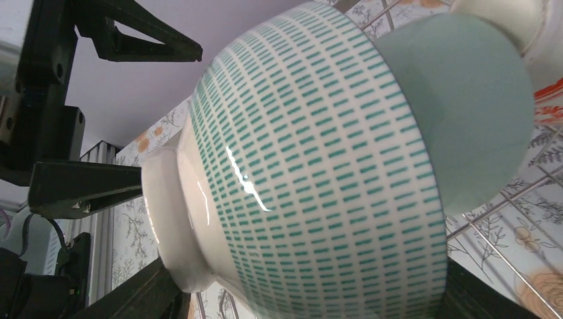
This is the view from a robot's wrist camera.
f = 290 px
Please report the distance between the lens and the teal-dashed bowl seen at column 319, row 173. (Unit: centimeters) 6cm, roughly.
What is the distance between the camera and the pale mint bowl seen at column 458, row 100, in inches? 3in.
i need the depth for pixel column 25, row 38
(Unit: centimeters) Around 14cm.
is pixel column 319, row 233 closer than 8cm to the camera yes
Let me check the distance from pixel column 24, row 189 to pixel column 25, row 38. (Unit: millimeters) Straight line: 679mm.
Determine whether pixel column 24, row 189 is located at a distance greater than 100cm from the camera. no
